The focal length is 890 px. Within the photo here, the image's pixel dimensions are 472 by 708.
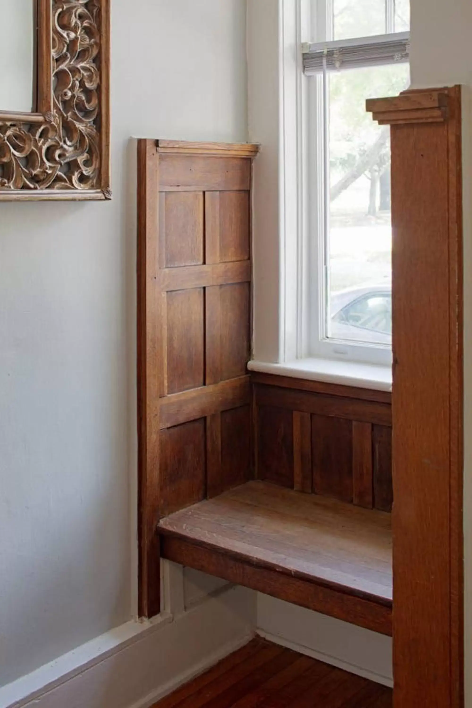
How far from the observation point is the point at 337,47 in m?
2.68

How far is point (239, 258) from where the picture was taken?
278cm

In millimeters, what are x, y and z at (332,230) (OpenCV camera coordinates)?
(305, -389, 2826)

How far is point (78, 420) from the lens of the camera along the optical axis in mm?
2346

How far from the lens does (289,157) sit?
109 inches

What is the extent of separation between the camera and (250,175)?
9.17ft

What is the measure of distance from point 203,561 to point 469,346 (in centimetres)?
111

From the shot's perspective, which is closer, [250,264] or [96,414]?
[96,414]

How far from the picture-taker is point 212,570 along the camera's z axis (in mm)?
2463

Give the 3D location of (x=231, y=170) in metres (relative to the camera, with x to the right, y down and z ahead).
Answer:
(-0.01, -0.55, 2.70)

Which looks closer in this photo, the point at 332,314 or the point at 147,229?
the point at 147,229

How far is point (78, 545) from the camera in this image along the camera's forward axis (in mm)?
2383

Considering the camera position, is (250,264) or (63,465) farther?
(250,264)

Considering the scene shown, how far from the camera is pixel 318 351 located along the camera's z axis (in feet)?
9.43

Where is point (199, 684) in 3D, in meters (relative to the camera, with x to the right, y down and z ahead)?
(-0.11, 0.98, 2.64)

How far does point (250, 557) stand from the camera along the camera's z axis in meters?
2.36

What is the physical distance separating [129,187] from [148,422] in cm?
65

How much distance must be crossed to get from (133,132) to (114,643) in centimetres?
139

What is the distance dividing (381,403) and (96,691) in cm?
111

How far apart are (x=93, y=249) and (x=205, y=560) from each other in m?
0.90

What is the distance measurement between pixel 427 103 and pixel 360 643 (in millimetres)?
1697
